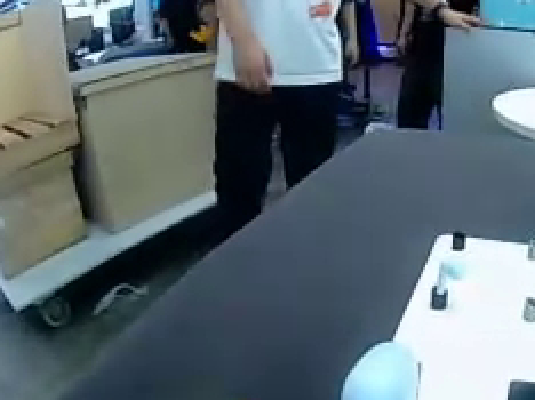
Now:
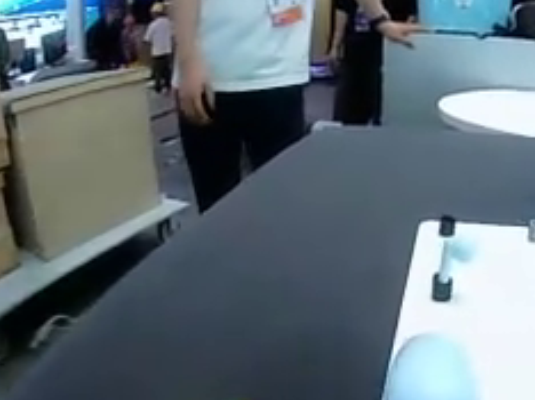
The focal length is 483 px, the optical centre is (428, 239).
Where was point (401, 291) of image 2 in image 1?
[407, 298]
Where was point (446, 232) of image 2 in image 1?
[458, 246]
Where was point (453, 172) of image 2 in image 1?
[477, 188]
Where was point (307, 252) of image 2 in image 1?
[341, 257]
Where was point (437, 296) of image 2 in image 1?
[435, 304]
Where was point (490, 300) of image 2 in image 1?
[476, 311]
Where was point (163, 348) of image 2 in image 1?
[218, 333]
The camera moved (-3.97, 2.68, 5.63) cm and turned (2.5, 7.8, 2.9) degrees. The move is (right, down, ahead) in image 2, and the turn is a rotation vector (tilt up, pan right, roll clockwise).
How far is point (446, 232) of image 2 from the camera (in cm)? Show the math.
Match in image 1: (458, 246)
Lens distortion: small
With the camera's turn undone = (458, 246) rotated by (-2.5, -7.8, -2.9) degrees = (393, 267)
Shift in x = 393 - 446 = -53 px
Pixels from centre = 393 - 428 = -35 px
Depth = (focal length * move right - pixels from centre * move ahead) / shift = (483 * (-3.97) - (-35) * 5.63) / (-53) = (-1917.51 - (-197.05)) / (-53) = -1720.46 / (-53) = 32.5 cm
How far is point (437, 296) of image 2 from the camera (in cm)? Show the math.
Match in image 1: (435, 304)
Lens distortion: small
With the camera's turn undone = (435, 304) rotated by (-2.5, -7.8, -2.9) degrees = (373, 327)
Shift in x = 373 - 437 = -64 px
Pixels from centre = 373 - 428 = -55 px
Depth = (focal length * move right - pixels from centre * move ahead) / shift = (483 * (-3.97) - (-55) * 5.63) / (-64) = (-1917.51 - (-309.65)) / (-64) = -1607.86 / (-64) = 25.1 cm
